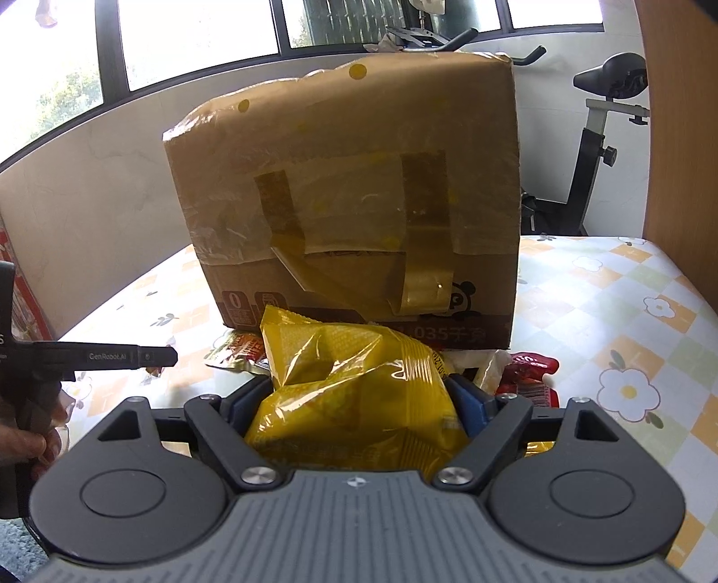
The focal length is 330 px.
the point at (230, 180) vs the point at (108, 95) nearer camera: point at (230, 180)
the point at (412, 298) camera depth (centimetres): 18.8
estimated depth of the red wrapper at pixel (534, 372) (centimetres): 21.0
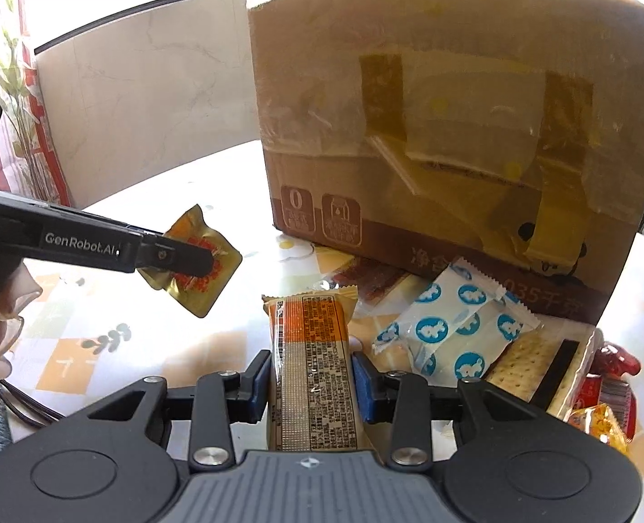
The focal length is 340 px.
the red-brown flat packet at pixel (371, 279) vs the blue-dotted white packet at pixel (448, 334) nearer camera: blue-dotted white packet
the cracker pack at pixel (535, 370) camera depth (centimetres): 13.3
estimated depth of the point at (308, 411) (centimetres): 10.2
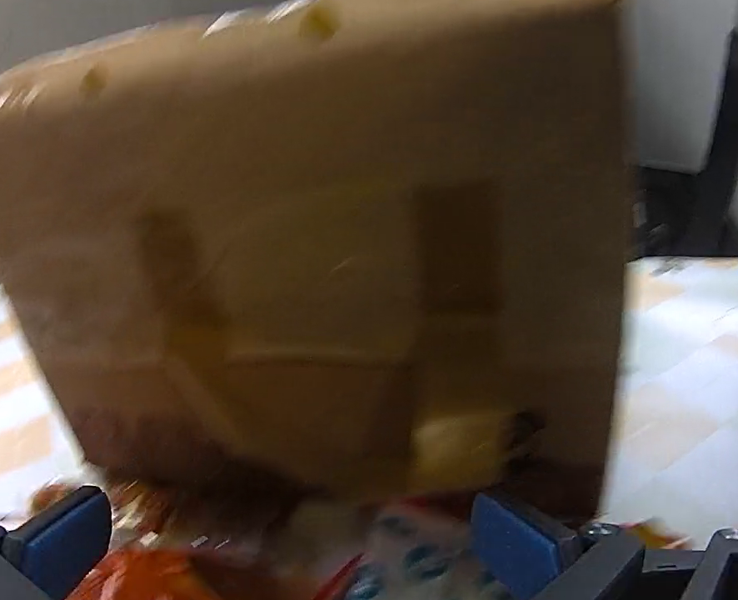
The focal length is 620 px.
the point at (278, 434) vs the point at (169, 157) nearer camera: point at (169, 157)
the point at (359, 504) camera depth (centimetres): 28.4
estimated depth of the point at (640, 410) (centimetres): 31.3
